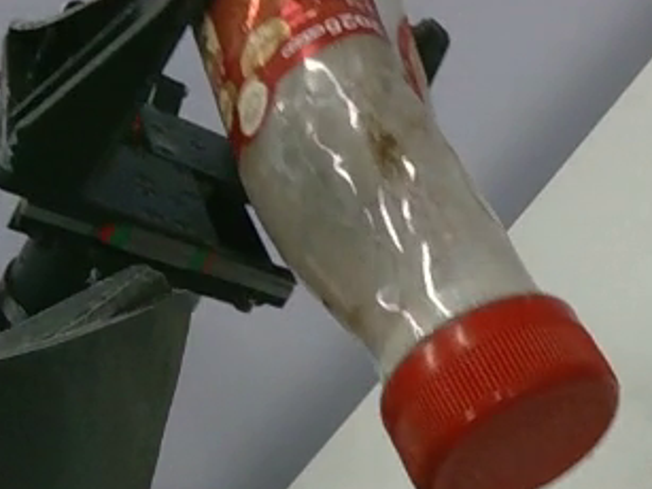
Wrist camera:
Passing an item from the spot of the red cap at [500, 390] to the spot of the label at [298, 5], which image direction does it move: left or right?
left

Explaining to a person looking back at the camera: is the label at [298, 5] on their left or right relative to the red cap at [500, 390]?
right

